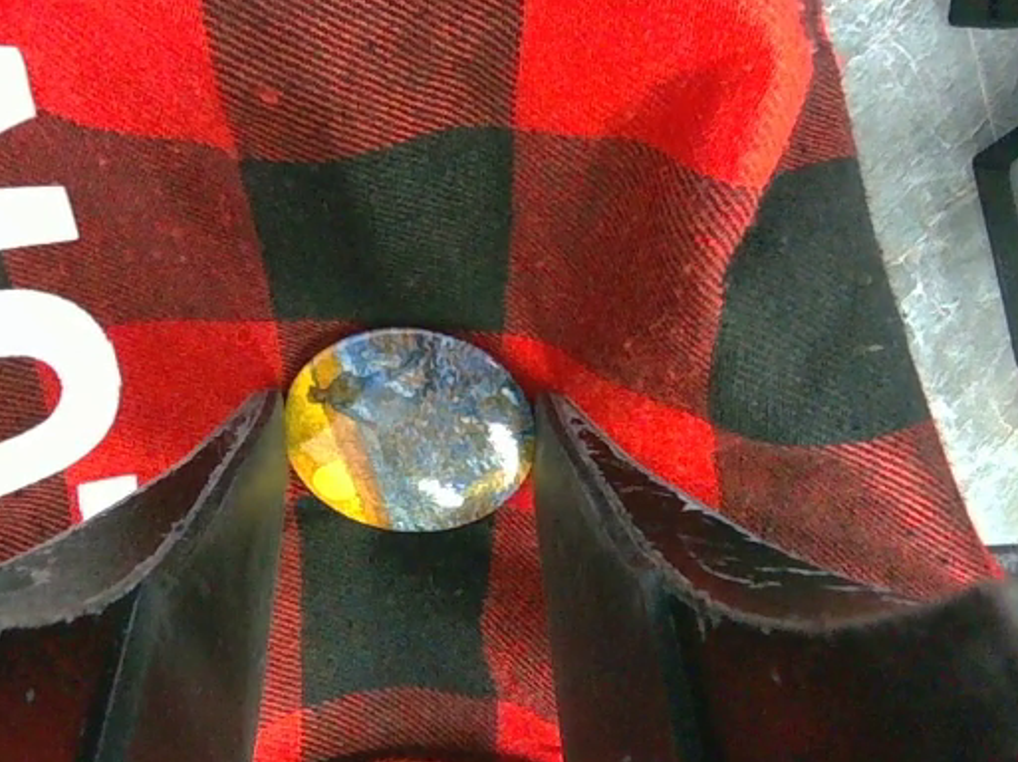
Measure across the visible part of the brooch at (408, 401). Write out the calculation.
Physical size: about 3.3 cm
Edges: (408, 330), (408, 532)
Size in pixels = 532 - 330 = 202 px
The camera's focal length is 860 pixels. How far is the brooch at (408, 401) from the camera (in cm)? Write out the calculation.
Distance from the camera = focal length * physical size / size in pixels = 860 * 3.3 / 202 = 14.0 cm
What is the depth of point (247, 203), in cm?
12.8
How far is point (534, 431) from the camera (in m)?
0.137
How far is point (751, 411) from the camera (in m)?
0.119
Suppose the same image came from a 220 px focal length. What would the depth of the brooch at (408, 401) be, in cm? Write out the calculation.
Distance from the camera = focal length * physical size / size in pixels = 220 * 3.3 / 202 = 3.6 cm
